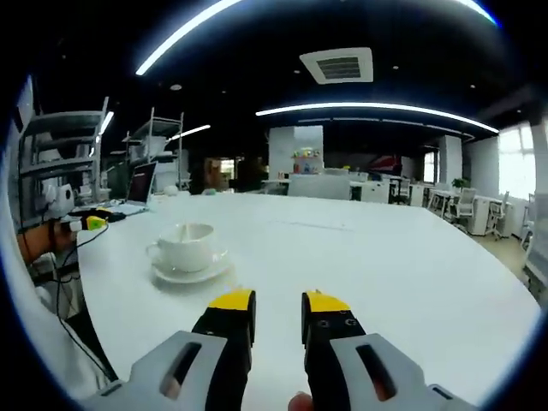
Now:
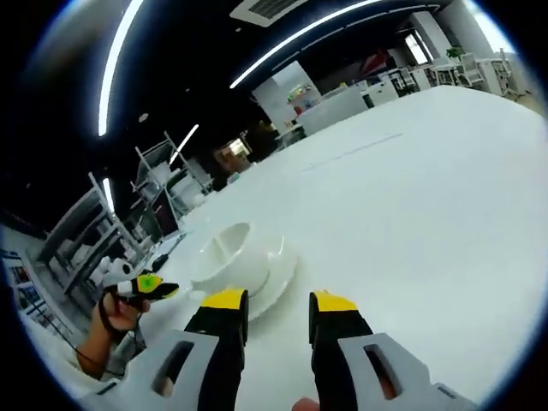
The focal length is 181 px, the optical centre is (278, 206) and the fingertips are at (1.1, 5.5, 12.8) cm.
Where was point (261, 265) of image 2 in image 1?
[206, 258]
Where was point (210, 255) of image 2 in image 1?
[177, 230]
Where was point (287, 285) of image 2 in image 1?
[216, 277]
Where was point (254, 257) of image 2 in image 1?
[205, 249]
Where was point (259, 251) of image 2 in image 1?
[210, 248]
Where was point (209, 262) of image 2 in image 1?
[174, 234]
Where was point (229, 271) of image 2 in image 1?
[185, 247]
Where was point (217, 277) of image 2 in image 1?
[175, 245]
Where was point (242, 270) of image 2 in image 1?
[194, 252]
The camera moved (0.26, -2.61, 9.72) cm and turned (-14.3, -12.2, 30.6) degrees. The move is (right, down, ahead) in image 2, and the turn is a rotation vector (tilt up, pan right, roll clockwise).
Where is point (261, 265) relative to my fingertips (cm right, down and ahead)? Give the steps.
Match in image 1: (206, 258)
Lens distortion: too large to triangulate
Depth ≈ 18.1 cm
Right of the camera ≈ -1.7 cm
Down from the camera ≈ 6.2 cm
From the fingertips = (right, down, depth) − fingertips = (-1.7, 6.2, 18.1) − (1.1, 5.5, 12.8) = (-2.8, 0.7, 5.3) cm
Between the fingers? no
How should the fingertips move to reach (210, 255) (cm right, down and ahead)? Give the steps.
Match in image 1: (177, 230)
Lens distortion: too large to triangulate
Depth ≈ 22.4 cm
Right of the camera ≈ -9.1 cm
Down from the camera ≈ 6.5 cm
From the fingertips = (right, down, depth) − fingertips = (-9.1, 6.5, 22.4) − (1.1, 5.5, 12.8) = (-10.2, 1.0, 9.6) cm
Between the fingers? no
